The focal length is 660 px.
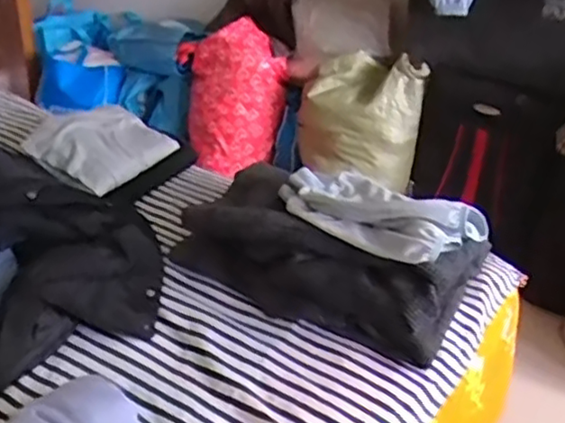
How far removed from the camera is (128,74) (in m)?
2.12

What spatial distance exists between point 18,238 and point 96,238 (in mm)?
101

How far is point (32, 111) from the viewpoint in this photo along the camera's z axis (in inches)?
55.54

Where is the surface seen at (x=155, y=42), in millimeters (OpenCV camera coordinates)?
(-392, -524, 2076)

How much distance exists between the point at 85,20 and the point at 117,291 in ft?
5.72

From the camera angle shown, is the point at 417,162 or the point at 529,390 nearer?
the point at 529,390

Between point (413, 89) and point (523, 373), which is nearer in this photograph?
point (523, 373)

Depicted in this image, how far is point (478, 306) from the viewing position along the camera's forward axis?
91.1cm

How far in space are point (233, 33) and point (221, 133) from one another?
11.82 inches

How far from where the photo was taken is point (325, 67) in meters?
1.76

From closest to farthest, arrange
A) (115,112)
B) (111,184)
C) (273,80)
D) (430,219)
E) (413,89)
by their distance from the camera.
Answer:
(430,219), (111,184), (115,112), (413,89), (273,80)

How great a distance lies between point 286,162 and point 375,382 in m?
1.23

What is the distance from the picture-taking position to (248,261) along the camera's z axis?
2.984ft

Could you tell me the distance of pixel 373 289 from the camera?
30.97 inches

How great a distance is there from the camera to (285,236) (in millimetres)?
876

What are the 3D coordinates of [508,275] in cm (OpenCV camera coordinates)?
(35.3, 10.1, 100.5)

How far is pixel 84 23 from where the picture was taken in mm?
2331

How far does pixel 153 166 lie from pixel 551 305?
1155mm

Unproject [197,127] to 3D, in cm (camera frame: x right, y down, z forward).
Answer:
(-25.9, -25.9, 205.2)

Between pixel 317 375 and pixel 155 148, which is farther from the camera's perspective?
pixel 155 148

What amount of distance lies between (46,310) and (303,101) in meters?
1.17

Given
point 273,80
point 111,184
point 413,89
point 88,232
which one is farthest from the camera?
point 273,80

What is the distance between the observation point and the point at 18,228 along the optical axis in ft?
3.00
